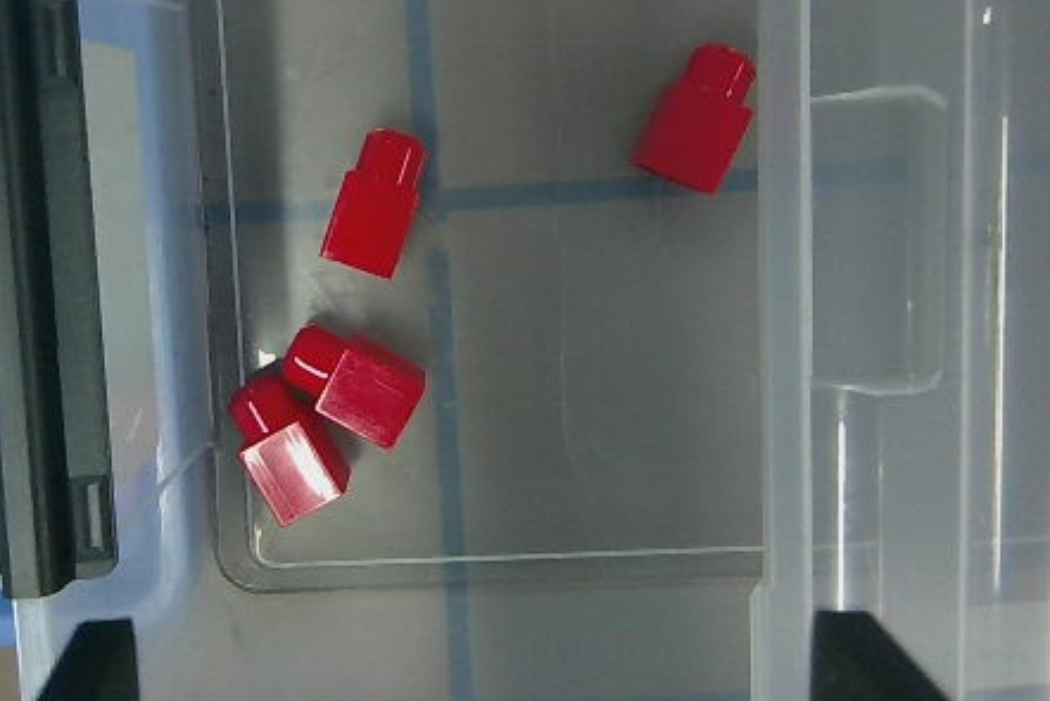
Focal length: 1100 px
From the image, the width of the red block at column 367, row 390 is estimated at 4 centimetres.
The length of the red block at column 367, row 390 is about 6 centimetres.
